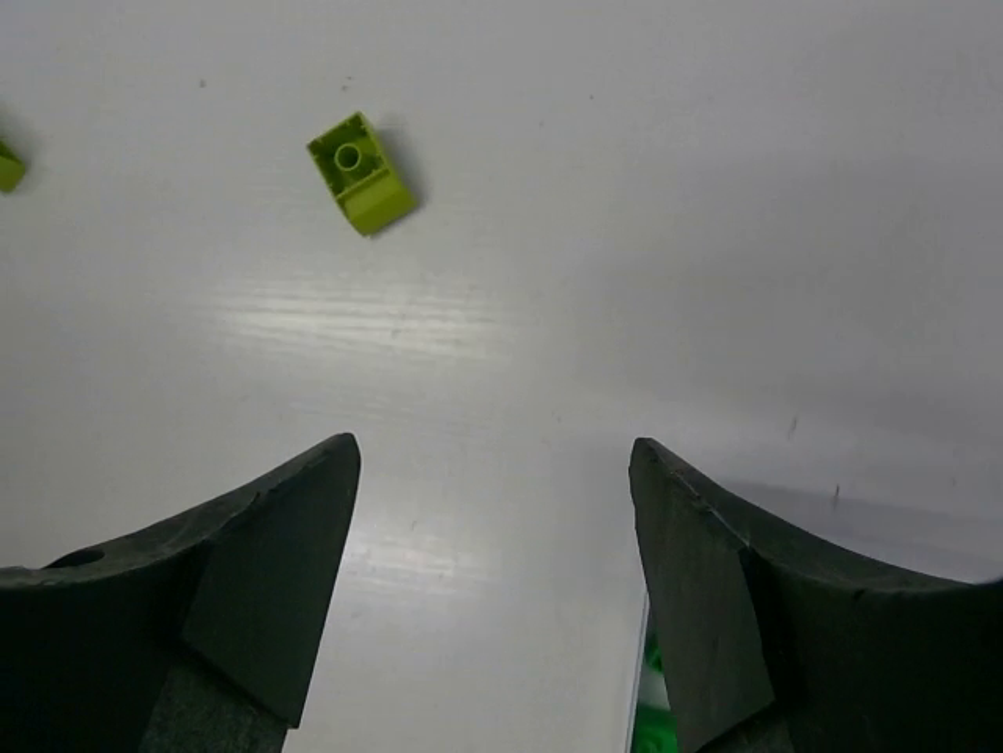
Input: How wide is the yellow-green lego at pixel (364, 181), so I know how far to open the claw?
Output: 3.1 cm.
